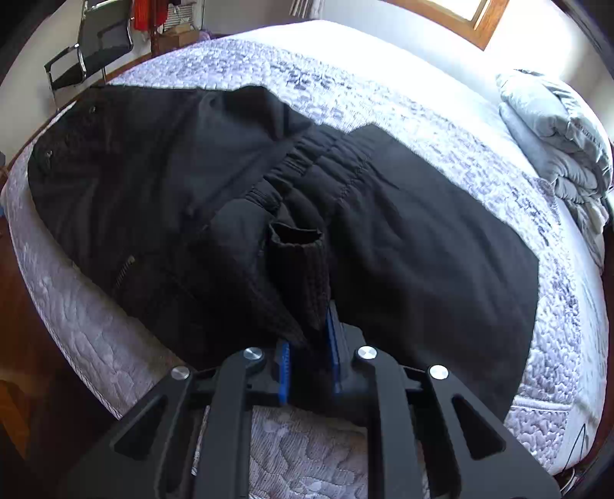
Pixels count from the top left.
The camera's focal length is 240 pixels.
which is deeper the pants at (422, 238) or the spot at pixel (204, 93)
The spot at pixel (204, 93).

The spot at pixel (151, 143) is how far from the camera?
Around 160 millimetres.

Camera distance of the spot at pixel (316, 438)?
Around 135 millimetres.

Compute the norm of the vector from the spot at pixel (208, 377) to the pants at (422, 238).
Around 141 millimetres.

